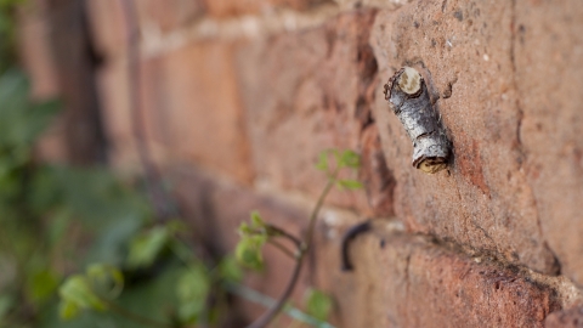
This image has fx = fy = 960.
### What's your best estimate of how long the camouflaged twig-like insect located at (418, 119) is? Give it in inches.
1.1 inches

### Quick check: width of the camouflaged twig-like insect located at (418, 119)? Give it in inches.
0.4 inches

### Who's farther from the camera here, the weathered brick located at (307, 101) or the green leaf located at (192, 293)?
The green leaf

